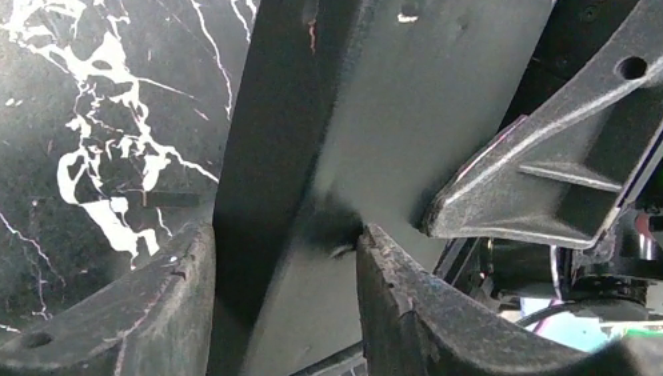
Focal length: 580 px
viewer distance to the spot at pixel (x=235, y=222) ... 13.0 cm
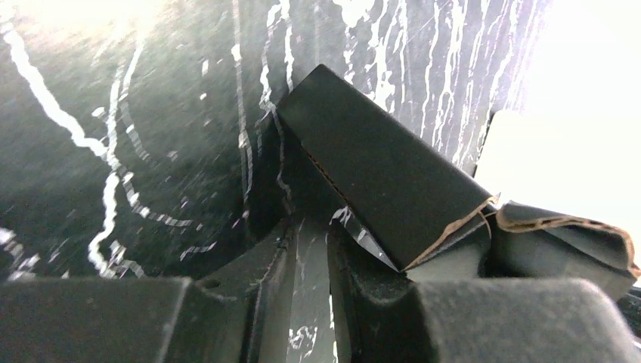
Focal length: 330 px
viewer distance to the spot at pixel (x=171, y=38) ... 8.8 cm
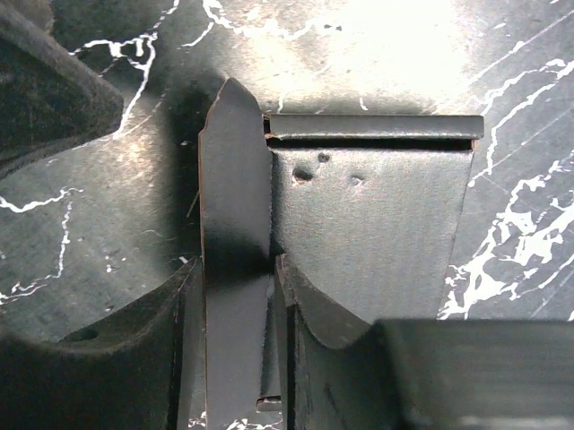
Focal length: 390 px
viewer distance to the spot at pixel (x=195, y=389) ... 20.0 cm
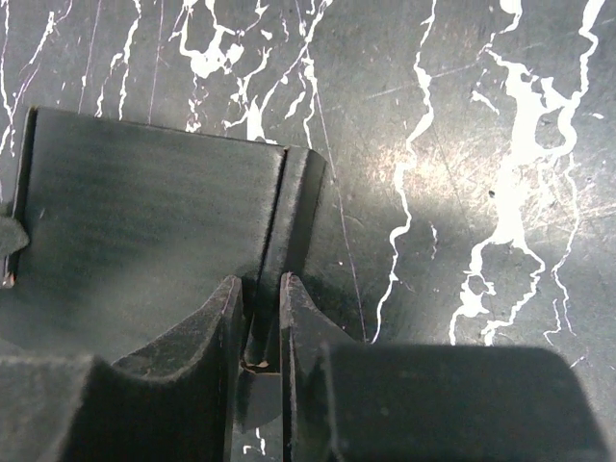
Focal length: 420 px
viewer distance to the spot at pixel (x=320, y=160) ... 16.2 cm
